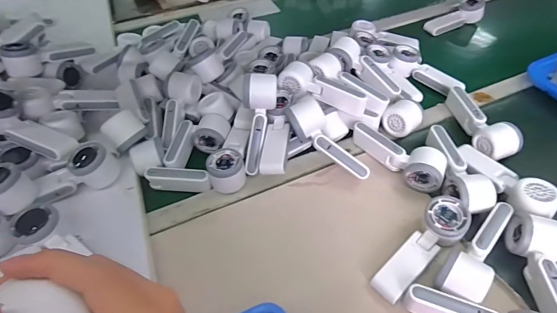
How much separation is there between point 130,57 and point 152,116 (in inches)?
8.14

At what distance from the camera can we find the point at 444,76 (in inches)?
27.58

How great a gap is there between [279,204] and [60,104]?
43.3cm

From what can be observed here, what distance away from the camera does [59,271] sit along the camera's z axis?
6.85 inches

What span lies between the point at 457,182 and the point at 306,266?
25.8cm

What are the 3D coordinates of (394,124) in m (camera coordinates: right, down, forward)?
(0.209, -0.058, 0.599)

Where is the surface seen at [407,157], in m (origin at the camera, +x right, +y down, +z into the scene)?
(0.211, 0.001, 0.548)

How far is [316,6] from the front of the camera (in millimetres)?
1115

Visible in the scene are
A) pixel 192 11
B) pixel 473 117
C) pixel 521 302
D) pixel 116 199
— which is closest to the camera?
pixel 521 302

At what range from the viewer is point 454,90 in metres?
0.636

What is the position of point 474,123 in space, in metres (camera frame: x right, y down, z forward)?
(0.349, -0.059, 0.589)

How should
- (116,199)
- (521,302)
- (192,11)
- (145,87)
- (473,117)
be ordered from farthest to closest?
(192,11)
(145,87)
(473,117)
(116,199)
(521,302)

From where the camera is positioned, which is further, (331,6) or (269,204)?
(331,6)

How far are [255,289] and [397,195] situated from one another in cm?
26.9

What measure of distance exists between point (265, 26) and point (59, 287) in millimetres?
774

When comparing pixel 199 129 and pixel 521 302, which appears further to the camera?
pixel 199 129

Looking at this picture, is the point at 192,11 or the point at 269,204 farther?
the point at 192,11

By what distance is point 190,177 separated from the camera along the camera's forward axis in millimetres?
560

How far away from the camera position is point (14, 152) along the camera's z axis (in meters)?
0.536

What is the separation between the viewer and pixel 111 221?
50.7 cm

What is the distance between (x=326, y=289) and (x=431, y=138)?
0.315 metres

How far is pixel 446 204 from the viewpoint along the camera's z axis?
0.471 meters

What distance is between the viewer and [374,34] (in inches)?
31.23
